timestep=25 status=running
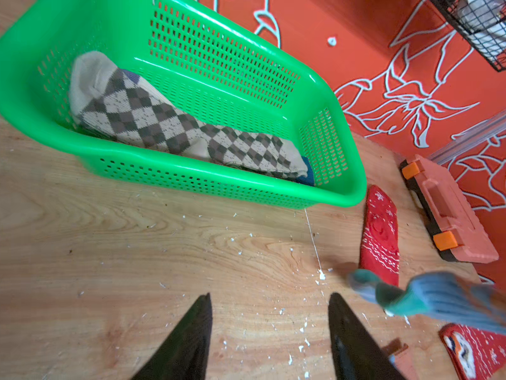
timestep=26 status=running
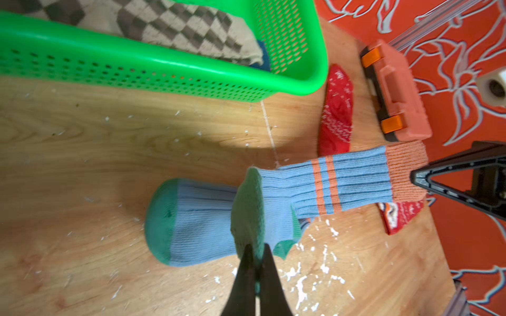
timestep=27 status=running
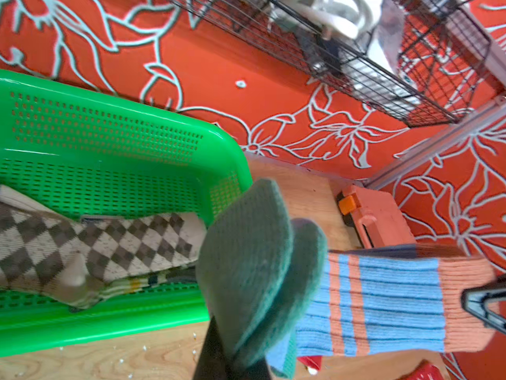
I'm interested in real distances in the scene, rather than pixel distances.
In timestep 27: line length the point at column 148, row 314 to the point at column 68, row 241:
5.0 in.
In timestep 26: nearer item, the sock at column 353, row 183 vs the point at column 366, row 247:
The sock at column 353, row 183.
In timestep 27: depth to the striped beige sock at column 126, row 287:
12.0 in.
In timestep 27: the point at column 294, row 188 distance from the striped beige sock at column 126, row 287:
16.5 in.
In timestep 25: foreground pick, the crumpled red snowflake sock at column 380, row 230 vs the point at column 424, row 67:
The crumpled red snowflake sock at column 380, row 230.
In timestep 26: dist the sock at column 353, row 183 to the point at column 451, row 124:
21.6 in.
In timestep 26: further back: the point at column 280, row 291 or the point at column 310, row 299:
The point at column 310, row 299.
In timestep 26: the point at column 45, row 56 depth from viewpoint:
4.5 in.
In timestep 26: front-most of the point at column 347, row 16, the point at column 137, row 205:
The point at column 137, row 205.
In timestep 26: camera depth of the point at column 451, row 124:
20.6 in.
